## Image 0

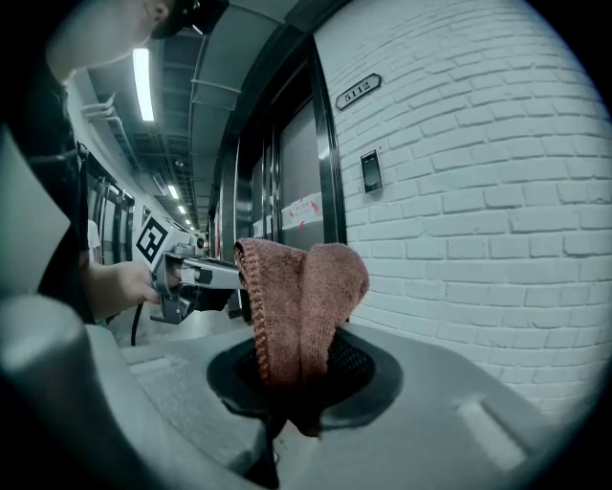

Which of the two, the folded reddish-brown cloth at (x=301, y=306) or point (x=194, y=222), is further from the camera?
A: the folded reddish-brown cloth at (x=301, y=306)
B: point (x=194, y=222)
B
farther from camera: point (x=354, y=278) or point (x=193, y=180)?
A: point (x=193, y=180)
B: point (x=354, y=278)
A
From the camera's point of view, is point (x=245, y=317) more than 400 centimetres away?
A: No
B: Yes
A
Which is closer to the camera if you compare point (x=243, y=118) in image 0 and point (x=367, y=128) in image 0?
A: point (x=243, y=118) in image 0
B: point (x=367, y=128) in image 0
B
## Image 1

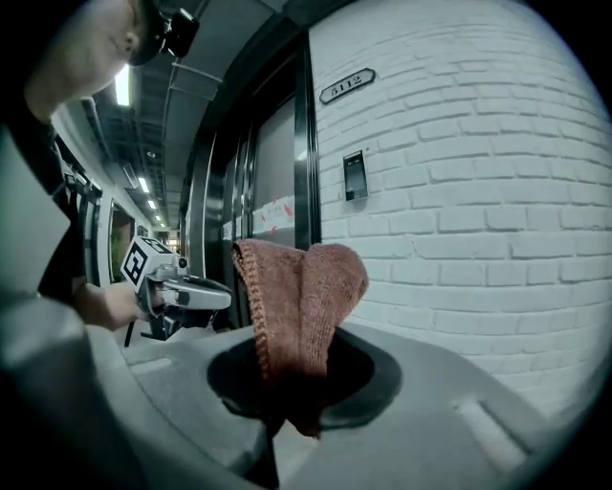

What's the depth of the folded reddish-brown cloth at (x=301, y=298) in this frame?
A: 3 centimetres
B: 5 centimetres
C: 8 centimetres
C
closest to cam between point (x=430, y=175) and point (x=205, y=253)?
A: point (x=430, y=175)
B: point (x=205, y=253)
A
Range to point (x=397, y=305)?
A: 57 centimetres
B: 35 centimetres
B
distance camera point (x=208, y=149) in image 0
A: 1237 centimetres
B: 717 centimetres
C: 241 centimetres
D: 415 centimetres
C
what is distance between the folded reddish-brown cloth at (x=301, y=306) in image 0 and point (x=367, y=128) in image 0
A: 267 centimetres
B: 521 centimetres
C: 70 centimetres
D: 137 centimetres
C
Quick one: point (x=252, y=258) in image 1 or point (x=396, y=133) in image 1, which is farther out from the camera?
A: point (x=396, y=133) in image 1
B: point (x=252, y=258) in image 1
A
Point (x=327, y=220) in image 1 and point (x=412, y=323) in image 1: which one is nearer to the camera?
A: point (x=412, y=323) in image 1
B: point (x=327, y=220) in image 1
A
